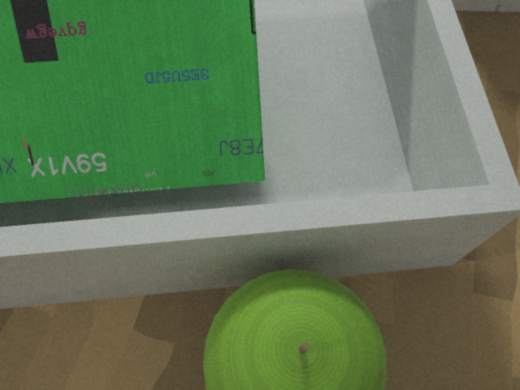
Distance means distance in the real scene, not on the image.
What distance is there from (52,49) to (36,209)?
0.327 feet

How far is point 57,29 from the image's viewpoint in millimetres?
187

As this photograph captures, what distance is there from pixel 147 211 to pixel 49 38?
0.100 meters

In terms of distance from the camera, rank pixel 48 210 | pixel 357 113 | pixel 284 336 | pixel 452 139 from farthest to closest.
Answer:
pixel 357 113
pixel 48 210
pixel 452 139
pixel 284 336

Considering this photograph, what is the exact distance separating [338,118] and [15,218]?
0.188 metres

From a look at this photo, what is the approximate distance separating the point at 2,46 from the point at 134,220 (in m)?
0.088

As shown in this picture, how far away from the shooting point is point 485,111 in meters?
0.199

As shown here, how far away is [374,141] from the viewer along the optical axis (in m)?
0.276

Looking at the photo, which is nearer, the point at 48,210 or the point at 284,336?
the point at 284,336

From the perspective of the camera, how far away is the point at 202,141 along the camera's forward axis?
0.679ft

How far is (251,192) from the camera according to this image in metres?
0.261

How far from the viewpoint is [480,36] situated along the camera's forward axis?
315 millimetres

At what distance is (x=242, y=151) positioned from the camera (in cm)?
21.0

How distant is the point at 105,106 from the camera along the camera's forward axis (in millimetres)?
198

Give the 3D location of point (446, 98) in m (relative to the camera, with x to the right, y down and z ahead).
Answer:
(0.084, -0.043, 0.214)

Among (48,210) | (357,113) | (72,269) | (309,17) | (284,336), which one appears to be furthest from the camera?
(309,17)

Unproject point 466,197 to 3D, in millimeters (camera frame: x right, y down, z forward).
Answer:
(79, 1, 182)

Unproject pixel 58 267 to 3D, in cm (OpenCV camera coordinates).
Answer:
(-7.9, 2.9, 18.7)

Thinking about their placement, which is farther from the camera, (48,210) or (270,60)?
(270,60)

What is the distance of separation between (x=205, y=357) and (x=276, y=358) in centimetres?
3.5

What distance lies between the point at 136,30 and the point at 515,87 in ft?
0.772

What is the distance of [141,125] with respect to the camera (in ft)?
0.664
